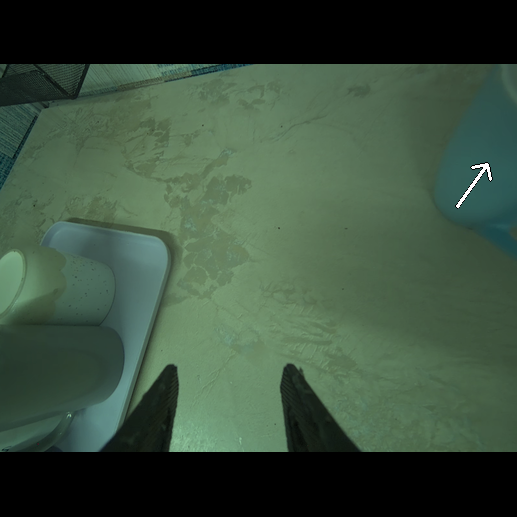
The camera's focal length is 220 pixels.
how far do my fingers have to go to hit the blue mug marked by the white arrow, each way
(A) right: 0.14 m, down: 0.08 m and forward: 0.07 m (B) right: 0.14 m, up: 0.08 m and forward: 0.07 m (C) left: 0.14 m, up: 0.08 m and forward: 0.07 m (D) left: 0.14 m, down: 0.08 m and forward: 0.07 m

B

